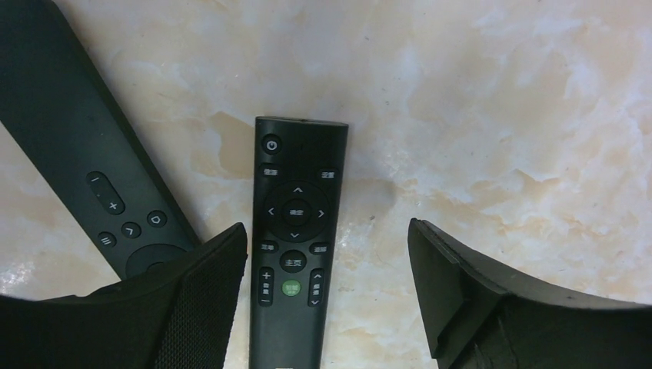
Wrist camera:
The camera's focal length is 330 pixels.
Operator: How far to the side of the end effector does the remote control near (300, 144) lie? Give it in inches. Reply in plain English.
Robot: 0.5 inches left, roughly.
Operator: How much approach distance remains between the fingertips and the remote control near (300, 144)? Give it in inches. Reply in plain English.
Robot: Approximately 0.8 inches.
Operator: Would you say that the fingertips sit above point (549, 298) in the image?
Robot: Yes.
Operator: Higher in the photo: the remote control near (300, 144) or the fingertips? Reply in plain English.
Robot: The remote control near (300, 144) is higher in the photo.
